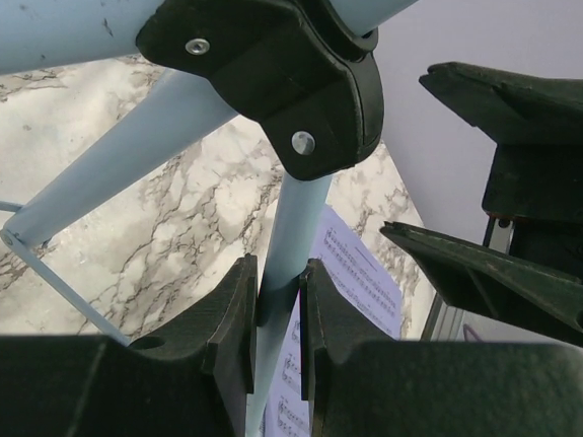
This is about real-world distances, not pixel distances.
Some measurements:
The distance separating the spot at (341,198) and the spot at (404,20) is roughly 323 millimeters.
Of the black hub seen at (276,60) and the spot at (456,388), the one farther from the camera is the black hub seen at (276,60).
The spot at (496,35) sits 578 millimeters from the camera.
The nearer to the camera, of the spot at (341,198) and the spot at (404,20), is the spot at (341,198).
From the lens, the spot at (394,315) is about 559 millimeters away.
